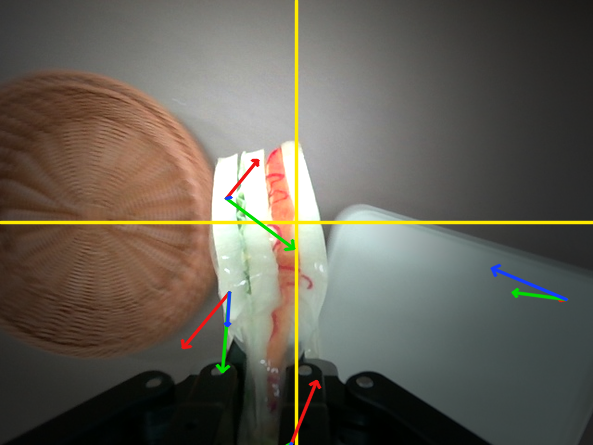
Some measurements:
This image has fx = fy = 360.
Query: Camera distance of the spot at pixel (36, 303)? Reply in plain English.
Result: 0.401 m from the camera.
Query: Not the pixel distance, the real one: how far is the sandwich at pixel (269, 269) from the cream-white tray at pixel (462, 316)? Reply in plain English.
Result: Approximately 0.375 m.
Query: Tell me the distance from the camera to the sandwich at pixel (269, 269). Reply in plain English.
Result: It's roughly 0.141 m from the lens.
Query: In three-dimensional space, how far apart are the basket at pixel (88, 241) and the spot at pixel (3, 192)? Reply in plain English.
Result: About 0.104 m, straight-line.
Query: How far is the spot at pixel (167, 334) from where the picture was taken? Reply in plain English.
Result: It's about 0.376 m away.
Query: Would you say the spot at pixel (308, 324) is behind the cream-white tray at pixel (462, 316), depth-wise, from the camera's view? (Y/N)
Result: N
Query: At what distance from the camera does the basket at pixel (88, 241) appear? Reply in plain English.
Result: I'd say 0.404 m.
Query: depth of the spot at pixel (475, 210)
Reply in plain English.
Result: Approximately 0.419 m.
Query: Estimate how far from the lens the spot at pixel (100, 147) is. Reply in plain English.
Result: The camera is 0.389 m from the spot at pixel (100, 147).
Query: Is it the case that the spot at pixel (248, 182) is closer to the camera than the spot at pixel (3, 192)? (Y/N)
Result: Y
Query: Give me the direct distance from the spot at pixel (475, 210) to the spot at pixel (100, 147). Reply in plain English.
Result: It comes to 0.429 m.
